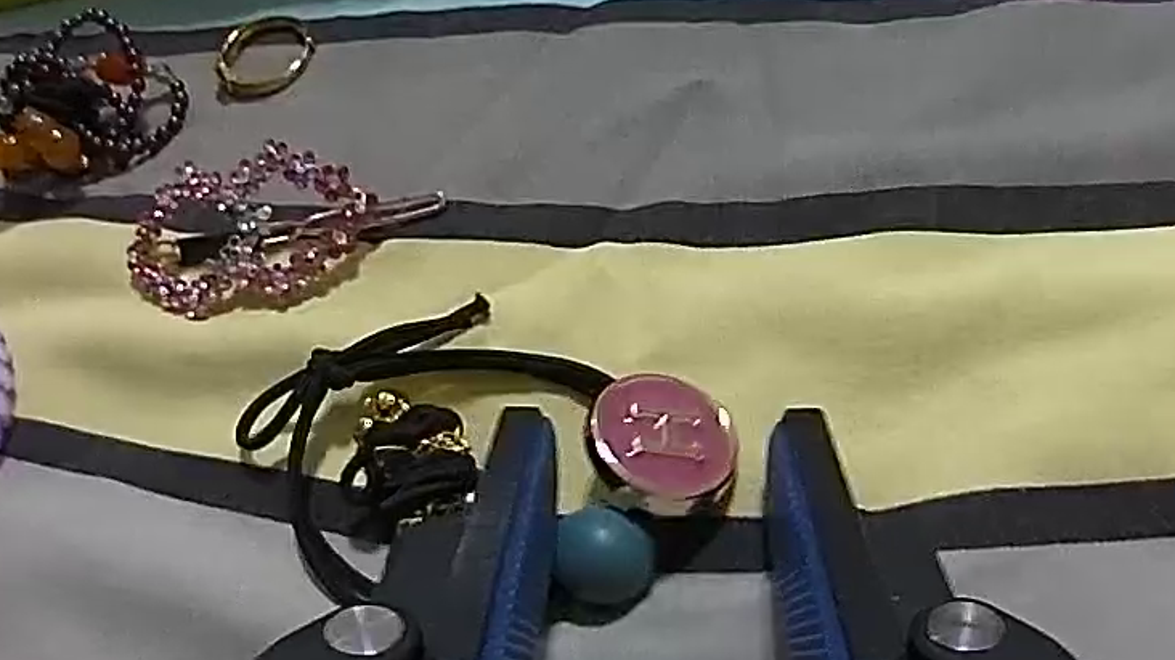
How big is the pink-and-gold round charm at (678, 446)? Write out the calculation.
True size ≈ 1.9 cm
Endpoints: (588, 446), (737, 446)
Size in pixels = 737 - 588 = 149 px
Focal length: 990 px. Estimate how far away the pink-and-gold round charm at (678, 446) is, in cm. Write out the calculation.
Distance from the camera = focal length · true size / size in pixels = 990 · 1.9 / 149 = 12.6 cm
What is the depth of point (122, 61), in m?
0.189
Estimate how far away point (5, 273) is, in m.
0.170
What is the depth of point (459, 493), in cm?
12.5
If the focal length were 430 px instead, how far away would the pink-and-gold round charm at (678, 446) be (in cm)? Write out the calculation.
Distance from the camera = focal length · true size / size in pixels = 430 · 1.9 / 149 = 5.5 cm
